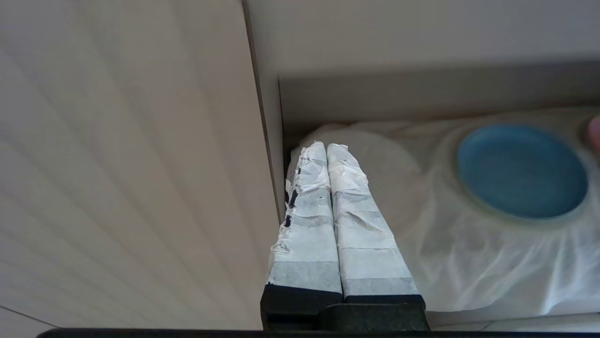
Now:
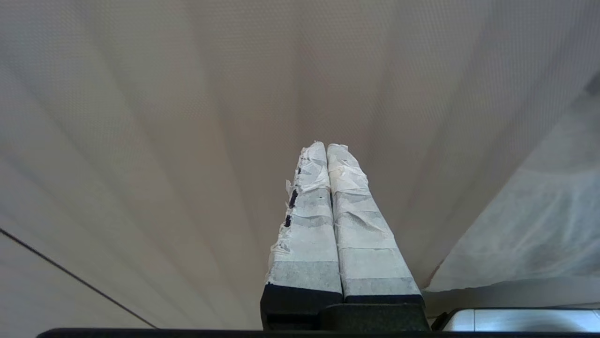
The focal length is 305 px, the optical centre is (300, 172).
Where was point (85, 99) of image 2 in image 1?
out of view
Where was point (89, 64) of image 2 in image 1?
out of view
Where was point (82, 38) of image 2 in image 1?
out of view
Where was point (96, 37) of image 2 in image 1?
out of view
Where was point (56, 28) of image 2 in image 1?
out of view
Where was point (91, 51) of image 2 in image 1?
out of view
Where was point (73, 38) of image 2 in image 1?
out of view
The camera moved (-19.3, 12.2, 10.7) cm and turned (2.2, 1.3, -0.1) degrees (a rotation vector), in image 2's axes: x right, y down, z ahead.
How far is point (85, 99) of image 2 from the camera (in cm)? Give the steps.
In image 1: out of view, so can't triangulate
Depth by eye ≈ 20.7 cm
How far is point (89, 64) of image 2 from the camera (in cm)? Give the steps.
In image 1: out of view, so can't triangulate
Depth by eye ≈ 19.0 cm
